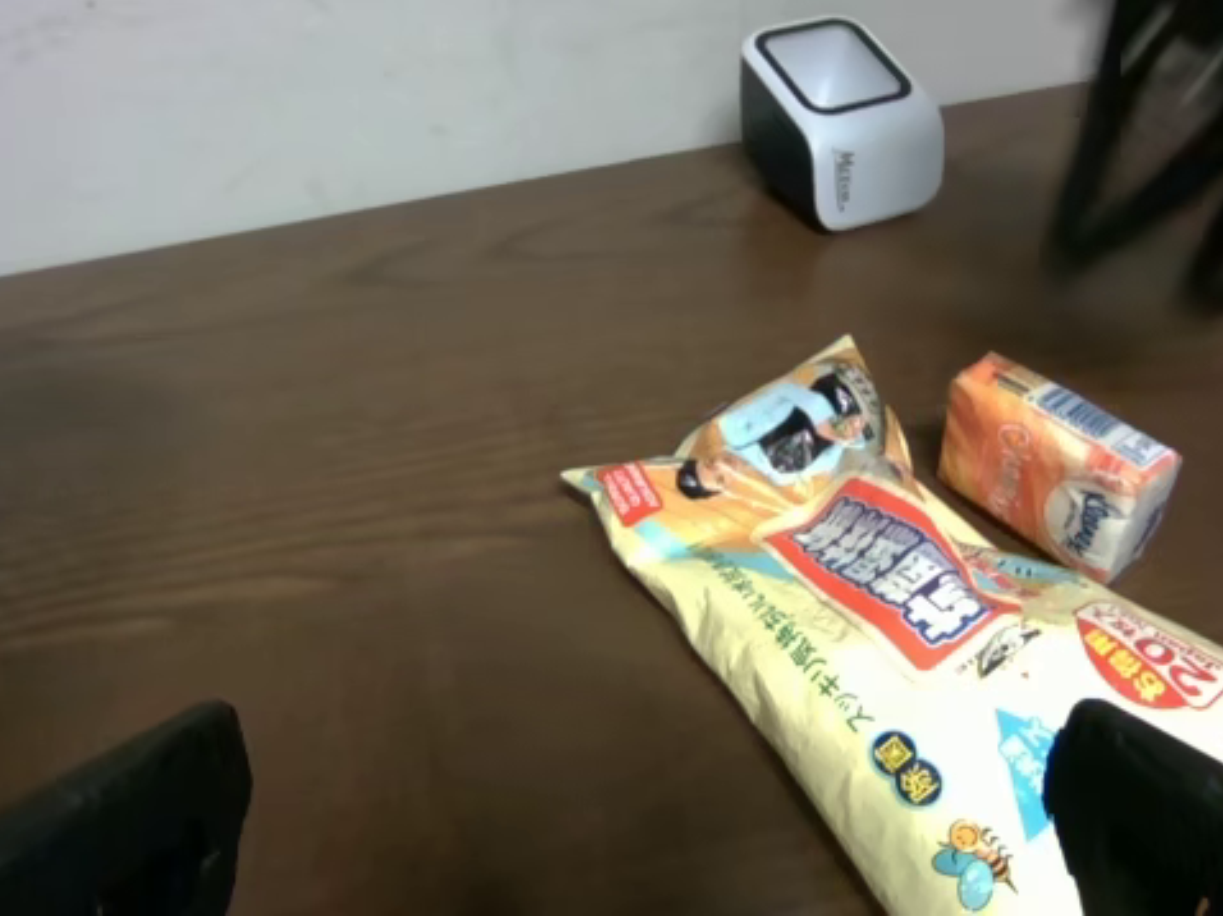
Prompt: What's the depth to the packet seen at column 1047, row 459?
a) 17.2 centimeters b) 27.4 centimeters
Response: b)

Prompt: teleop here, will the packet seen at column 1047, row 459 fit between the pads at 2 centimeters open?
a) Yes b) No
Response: b)

